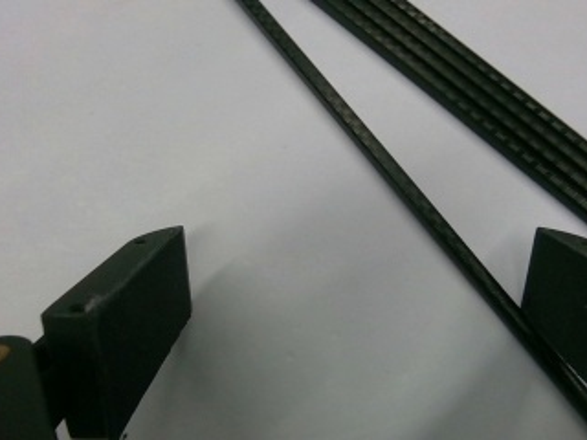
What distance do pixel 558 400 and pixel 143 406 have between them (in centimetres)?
9.3

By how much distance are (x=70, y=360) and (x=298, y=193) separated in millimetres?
72

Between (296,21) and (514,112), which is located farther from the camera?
(296,21)

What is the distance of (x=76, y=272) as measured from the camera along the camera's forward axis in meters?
0.11

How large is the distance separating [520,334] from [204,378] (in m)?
0.08

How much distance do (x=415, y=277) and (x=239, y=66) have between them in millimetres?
91

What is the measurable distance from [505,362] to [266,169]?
0.271ft

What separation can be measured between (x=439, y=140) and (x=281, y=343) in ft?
0.25

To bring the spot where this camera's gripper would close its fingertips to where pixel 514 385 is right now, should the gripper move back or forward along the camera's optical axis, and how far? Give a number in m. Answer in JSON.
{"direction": "back", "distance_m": 0.020}

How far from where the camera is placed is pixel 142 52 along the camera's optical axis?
143 millimetres

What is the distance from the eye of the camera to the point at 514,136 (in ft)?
0.38

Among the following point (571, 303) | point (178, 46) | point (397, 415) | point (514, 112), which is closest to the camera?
point (571, 303)

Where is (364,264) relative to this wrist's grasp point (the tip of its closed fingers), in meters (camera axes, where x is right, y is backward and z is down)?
(0.002, 0.004, 0.005)

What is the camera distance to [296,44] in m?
0.14

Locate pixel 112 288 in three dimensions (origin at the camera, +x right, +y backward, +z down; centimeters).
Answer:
(-2.8, -6.5, 1.1)

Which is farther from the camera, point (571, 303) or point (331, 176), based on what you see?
point (331, 176)

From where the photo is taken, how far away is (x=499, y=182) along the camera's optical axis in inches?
4.48

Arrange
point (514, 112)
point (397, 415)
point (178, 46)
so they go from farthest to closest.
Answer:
point (178, 46) → point (514, 112) → point (397, 415)

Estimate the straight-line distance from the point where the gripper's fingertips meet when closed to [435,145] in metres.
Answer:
0.04

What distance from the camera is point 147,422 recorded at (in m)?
0.09

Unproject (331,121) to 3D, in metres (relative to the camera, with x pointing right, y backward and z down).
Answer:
(0.012, -0.126, -0.031)

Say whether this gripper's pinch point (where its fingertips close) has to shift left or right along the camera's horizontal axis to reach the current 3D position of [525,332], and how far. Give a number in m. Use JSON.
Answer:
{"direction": "right", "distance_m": 0.035}

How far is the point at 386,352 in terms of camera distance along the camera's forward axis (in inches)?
3.94

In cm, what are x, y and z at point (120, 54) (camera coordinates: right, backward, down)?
(-6.0, -14.3, -5.8)

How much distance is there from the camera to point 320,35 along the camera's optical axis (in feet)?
0.46

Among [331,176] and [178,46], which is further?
[178,46]

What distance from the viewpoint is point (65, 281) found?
113mm
